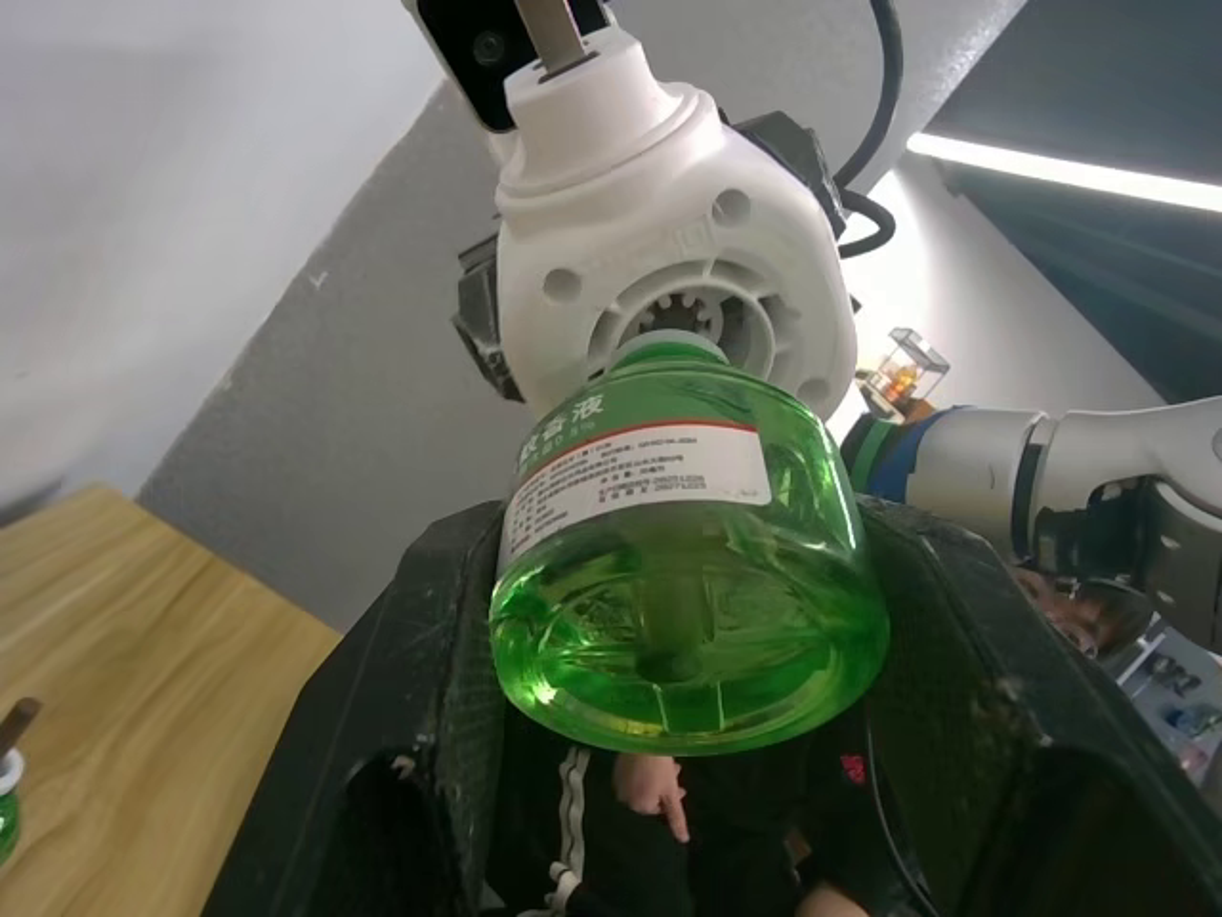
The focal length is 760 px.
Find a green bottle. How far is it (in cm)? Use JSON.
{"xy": [745, 533], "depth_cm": 7.0}
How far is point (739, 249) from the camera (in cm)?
11.4
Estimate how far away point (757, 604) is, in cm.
7.6
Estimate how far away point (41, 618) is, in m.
0.362
